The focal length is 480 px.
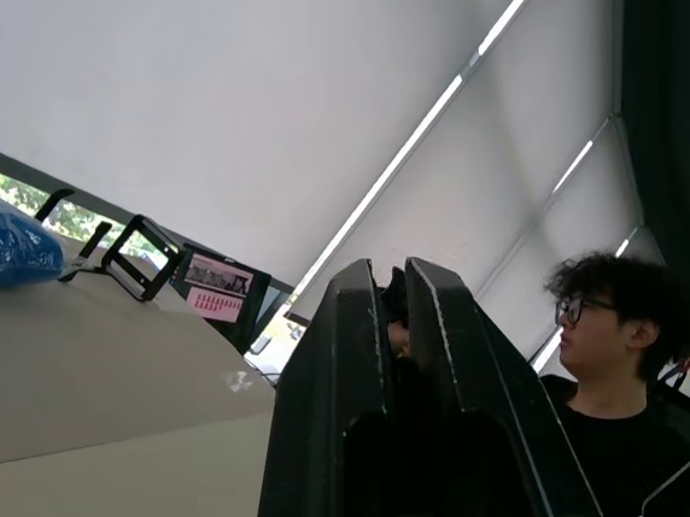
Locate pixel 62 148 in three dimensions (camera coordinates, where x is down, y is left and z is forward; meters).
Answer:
(-0.187, 0.482, 0.811)

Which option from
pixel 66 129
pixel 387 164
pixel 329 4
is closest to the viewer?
pixel 66 129

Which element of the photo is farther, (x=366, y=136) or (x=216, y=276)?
(x=366, y=136)

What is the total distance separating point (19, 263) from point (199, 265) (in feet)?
1.712

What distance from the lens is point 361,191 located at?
4.819ft

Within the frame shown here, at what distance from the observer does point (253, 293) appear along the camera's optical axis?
45.10 inches

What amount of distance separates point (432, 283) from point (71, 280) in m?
0.602

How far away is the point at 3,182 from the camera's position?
77.6 centimetres

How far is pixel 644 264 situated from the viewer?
851mm

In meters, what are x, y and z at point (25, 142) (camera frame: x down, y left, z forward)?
(-0.184, 0.508, 0.757)

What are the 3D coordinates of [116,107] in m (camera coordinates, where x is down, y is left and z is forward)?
(-0.275, 0.417, 0.865)

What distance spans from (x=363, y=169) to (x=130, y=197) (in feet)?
2.253

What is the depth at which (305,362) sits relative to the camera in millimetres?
69

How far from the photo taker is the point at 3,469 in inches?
11.55

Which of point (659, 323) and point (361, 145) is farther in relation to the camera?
point (361, 145)

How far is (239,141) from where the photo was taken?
1127 mm

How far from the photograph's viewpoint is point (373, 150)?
1416mm

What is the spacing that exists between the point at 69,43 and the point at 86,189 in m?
0.253

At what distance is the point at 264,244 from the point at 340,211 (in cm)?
26.1

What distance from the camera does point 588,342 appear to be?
0.859 metres

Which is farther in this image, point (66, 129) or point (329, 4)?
point (329, 4)

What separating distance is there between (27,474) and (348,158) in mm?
1174

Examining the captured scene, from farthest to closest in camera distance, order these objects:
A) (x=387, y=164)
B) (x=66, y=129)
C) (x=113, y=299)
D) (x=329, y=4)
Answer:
(x=387, y=164), (x=329, y=4), (x=66, y=129), (x=113, y=299)
